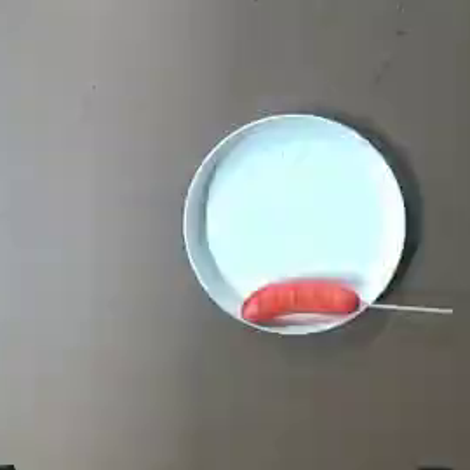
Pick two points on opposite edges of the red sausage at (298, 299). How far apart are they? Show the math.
Physical size ≈ 9.2 cm
Opposite edges: (245, 305), (355, 293)
Size in pixels = sqrt((355 - 245)^2 + (305 - 293)^2) = 111 px
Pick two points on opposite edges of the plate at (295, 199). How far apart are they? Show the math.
Physical size ≈ 18.2 cm
Opposite edges: (184, 225), (402, 201)
Size in pixels = sqrt((402 - 184)^2 + (225 - 201)^2) = 219 px
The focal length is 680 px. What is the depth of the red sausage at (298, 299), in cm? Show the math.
Distance = focal length * physical size / size in pixels = 680 * 9.2 / 111 = 56.4 cm
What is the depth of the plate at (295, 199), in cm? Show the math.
Distance = focal length * physical size / size in pixels = 680 * 18.2 / 219 = 56.5 cm
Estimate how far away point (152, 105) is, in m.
0.571
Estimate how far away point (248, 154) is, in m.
0.567
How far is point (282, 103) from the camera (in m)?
0.564
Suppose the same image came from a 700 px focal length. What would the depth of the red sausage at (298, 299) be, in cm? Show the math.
Distance = focal length * physical size / size in pixels = 700 * 9.2 / 111 = 58.0 cm
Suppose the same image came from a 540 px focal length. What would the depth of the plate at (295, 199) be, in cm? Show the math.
Distance = focal length * physical size / size in pixels = 540 * 18.2 / 219 = 44.9 cm
